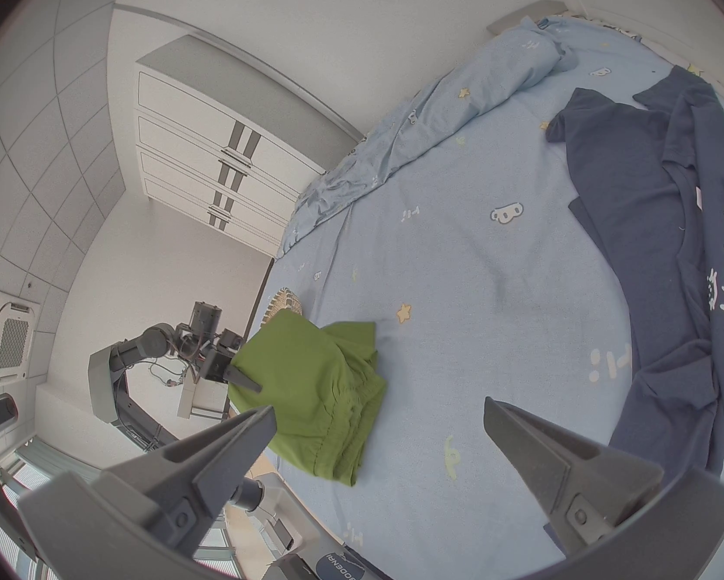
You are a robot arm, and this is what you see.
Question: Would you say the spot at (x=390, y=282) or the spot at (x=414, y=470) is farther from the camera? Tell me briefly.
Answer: It's the spot at (x=390, y=282).

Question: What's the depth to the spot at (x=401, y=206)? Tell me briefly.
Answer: Looks like 54 centimeters.

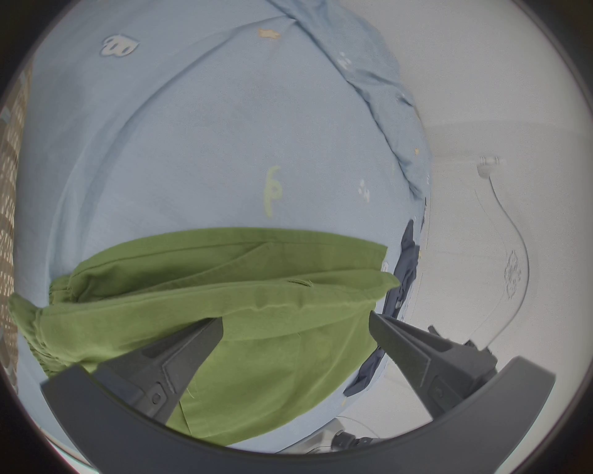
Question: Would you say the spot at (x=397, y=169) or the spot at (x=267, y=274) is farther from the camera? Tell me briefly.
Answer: It's the spot at (x=397, y=169).

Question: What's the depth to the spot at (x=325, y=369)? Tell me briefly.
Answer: Looks like 19 centimeters.

